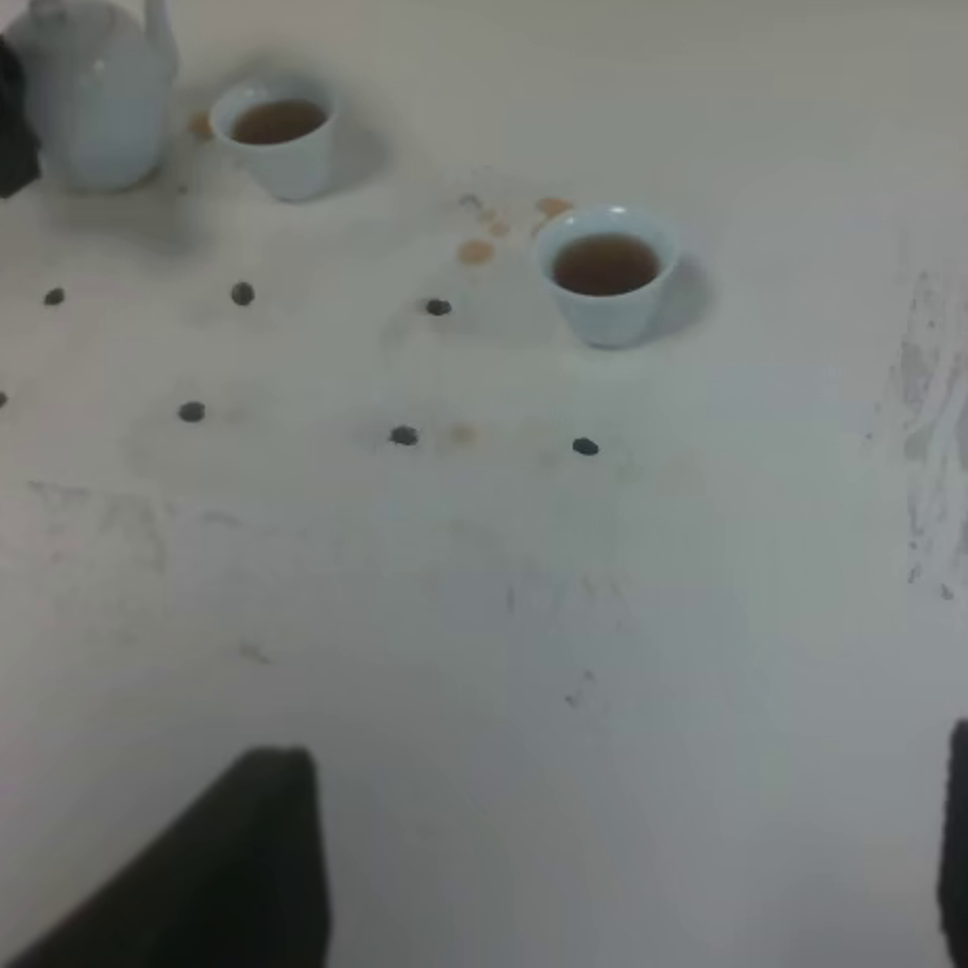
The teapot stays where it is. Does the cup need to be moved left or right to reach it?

Left

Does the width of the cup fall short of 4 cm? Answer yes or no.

No

